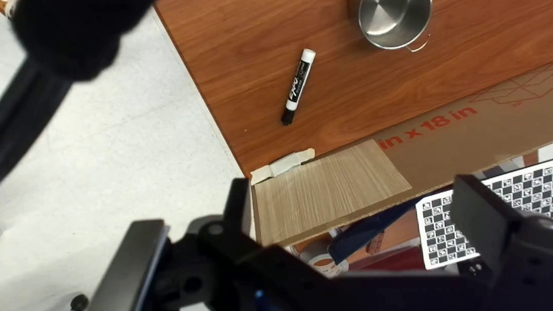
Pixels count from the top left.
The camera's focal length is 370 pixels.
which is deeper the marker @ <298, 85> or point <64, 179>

point <64, 179>

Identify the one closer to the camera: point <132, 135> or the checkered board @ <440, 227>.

checkered board @ <440, 227>

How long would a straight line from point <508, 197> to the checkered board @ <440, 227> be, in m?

0.14

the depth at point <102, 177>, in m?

1.51

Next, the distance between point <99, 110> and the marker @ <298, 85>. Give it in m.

1.05

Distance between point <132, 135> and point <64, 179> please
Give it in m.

0.33

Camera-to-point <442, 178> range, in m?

0.46

